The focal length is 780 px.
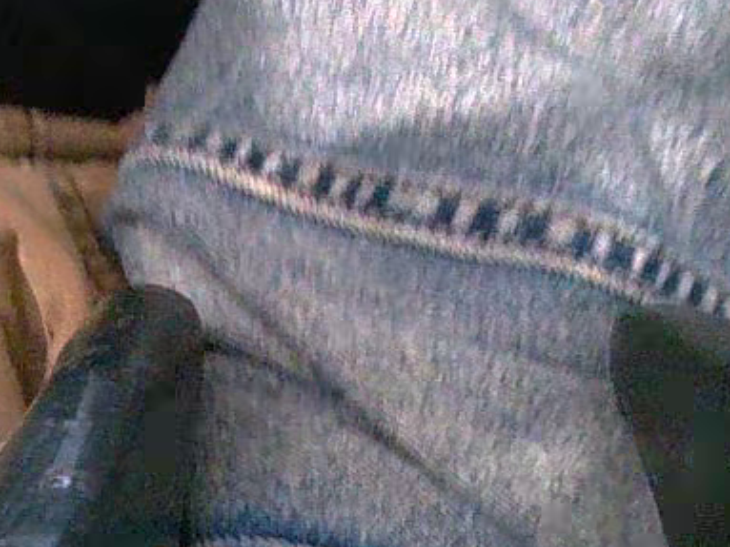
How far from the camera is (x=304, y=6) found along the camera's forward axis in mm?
116

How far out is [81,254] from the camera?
0.114 meters

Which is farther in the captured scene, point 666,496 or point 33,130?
point 33,130

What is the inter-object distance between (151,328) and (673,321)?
5.8cm

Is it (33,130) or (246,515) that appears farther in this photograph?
(33,130)

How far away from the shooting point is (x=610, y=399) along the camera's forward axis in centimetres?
10.4

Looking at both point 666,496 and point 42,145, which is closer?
point 666,496

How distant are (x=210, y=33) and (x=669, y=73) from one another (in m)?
0.069

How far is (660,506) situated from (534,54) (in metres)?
0.062

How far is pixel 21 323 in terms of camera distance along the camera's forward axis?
0.369 feet

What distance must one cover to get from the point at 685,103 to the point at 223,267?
0.227 feet

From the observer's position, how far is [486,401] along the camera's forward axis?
0.334 feet

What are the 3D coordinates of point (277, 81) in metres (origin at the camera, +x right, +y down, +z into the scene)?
(-0.013, -0.028, 0.112)

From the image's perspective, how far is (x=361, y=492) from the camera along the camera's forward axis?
0.324ft

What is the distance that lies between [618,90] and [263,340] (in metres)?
0.061

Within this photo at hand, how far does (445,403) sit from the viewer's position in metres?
0.101

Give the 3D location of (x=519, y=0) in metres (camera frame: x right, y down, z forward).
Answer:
(0.022, -0.040, 0.113)

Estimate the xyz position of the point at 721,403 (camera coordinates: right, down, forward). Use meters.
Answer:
(0.035, 0.013, 0.077)

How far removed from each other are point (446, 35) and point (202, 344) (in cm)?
5.6

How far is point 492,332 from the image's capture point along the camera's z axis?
10.3 centimetres

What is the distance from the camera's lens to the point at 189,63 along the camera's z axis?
0.121 m
